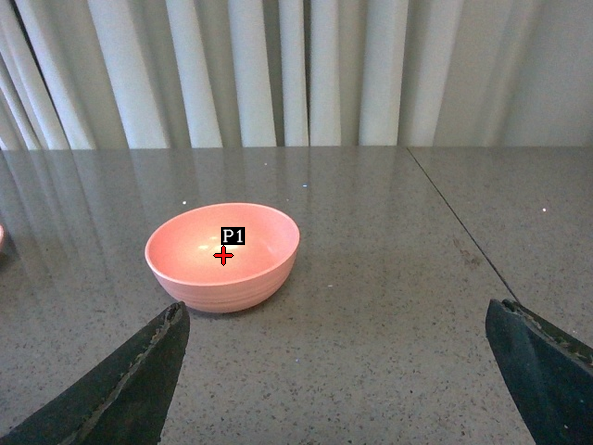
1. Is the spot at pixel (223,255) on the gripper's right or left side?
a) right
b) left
b) left
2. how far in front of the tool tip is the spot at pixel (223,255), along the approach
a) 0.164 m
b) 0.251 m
b) 0.251 m
